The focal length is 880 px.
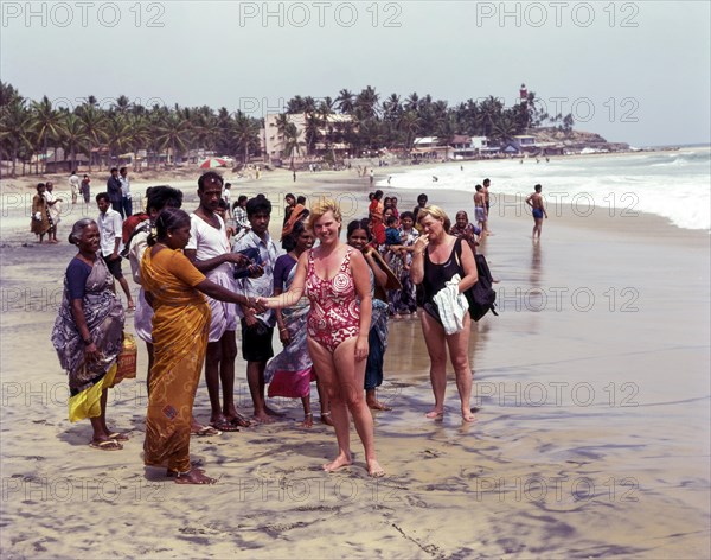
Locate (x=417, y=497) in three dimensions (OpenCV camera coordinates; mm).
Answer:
(359, 1254, 5102)

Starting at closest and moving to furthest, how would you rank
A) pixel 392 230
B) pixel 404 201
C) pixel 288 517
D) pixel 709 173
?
pixel 288 517, pixel 392 230, pixel 404 201, pixel 709 173

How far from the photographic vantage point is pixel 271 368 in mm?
6652

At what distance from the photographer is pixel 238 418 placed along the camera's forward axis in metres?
6.57

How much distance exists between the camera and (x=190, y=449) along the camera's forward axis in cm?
593

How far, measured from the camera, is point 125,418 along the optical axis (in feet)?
22.2

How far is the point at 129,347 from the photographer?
6.03 metres

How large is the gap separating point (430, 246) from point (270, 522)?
286cm

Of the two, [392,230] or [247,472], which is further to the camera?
[392,230]

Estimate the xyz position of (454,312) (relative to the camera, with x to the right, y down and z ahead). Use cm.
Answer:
(74, 25, 666)

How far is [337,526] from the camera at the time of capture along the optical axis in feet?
15.3

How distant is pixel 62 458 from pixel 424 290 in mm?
2878

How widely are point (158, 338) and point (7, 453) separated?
1535mm

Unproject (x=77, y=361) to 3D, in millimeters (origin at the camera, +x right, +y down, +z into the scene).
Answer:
(-1824, 533, 5805)

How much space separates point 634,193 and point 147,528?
3875cm

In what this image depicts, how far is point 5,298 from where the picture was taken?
494 inches

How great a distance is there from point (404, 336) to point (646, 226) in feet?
57.0

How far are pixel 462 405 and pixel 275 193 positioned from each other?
44029 millimetres

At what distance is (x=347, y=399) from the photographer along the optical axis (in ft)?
17.9

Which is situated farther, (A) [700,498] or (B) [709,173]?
(B) [709,173]

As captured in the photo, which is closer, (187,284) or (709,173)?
(187,284)

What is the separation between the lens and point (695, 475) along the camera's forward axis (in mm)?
5508

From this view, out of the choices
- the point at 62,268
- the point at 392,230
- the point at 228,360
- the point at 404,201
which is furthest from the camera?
the point at 404,201
